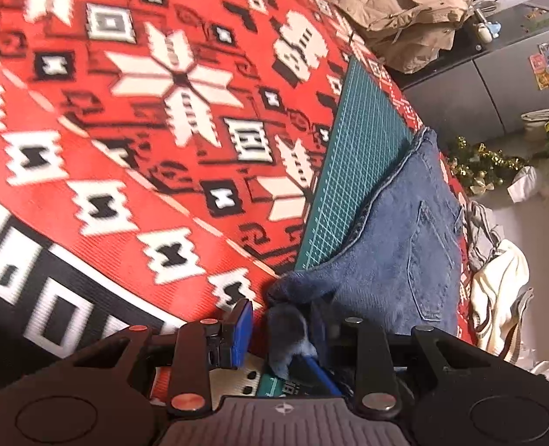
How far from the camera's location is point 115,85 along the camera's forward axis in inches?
6.03

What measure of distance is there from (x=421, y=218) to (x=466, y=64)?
1.41 m

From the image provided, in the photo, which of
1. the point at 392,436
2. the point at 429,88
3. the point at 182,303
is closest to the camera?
the point at 392,436

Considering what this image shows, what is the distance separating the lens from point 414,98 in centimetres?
150.8

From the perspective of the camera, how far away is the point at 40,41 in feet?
0.40

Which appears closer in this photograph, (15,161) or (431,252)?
(15,161)

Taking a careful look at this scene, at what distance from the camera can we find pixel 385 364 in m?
0.07

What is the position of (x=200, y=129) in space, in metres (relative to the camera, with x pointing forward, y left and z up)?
(0.189, 0.046, 0.057)

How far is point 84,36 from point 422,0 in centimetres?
98.3

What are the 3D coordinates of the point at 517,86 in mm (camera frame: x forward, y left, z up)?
(1174, -1209, 702)

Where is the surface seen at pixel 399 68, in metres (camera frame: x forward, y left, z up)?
(1.116, -0.493, 0.619)

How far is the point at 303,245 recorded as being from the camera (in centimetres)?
22.5

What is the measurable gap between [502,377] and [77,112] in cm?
19.7

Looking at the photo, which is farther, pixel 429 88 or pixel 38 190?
pixel 429 88

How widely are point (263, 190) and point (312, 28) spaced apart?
0.826ft

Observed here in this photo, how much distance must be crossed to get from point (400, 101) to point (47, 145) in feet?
1.68

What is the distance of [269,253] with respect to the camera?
204mm

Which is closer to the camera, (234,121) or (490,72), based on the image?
(234,121)

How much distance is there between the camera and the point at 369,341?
87 millimetres

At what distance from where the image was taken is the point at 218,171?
0.627 feet

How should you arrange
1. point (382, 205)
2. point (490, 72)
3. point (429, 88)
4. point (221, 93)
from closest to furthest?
point (221, 93)
point (382, 205)
point (490, 72)
point (429, 88)

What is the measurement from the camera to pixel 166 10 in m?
0.19

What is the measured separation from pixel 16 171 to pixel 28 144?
0.01 metres
